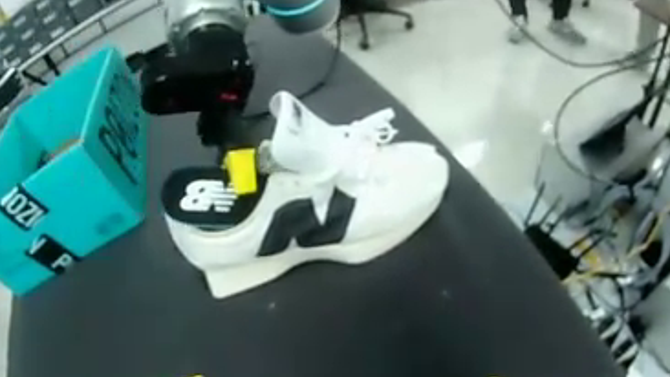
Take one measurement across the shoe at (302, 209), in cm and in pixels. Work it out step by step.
Physical size ≈ 26.0 cm
Edges: (222, 297), (392, 113)
Size in pixels = √((392 - 222)² + (297 - 113)²) = 251 px
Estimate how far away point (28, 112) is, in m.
0.585
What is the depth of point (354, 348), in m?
0.344
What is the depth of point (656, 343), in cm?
77.8
